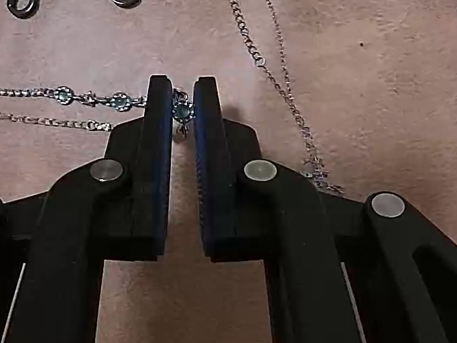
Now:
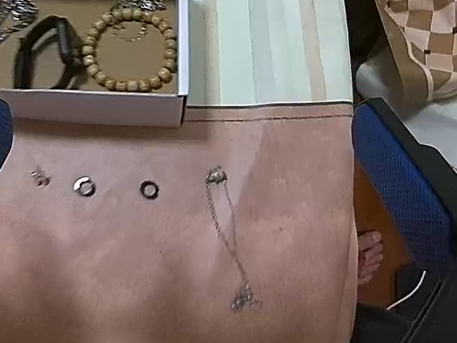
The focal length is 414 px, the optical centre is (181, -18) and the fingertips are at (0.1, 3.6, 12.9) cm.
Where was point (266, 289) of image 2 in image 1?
[351, 162]
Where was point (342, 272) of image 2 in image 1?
out of view
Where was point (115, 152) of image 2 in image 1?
out of view
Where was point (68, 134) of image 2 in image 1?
out of view
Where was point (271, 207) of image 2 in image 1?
[340, 5]
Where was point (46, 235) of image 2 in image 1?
out of view
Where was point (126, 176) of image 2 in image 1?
out of view
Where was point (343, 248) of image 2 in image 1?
out of view
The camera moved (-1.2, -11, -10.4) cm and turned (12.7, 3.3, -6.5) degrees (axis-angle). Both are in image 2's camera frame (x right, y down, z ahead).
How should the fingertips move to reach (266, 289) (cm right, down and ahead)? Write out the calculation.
Match in image 1: (351, 162)
Lens distortion: too large to triangulate
Estimated depth ~ 22.6 cm
Right of the camera ~ 6.0 cm
Down from the camera ~ 21.4 cm
Offset = (right, down, depth) - fingertips = (6.0, 21.4, 22.6) - (0.1, 3.6, 12.9) = (5.9, 17.8, 9.7) cm
Between the fingers? no
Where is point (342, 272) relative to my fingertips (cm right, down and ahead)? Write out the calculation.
Match in image 1: out of view, so can't triangulate
Estimated depth ~ 23.2 cm
Right of the camera ~ 11.9 cm
Down from the camera ~ 21.3 cm
Offset = (right, down, depth) - fingertips = (11.9, 21.3, 23.2) - (0.1, 3.6, 12.9) = (11.8, 17.7, 10.3) cm
Between the fingers? no
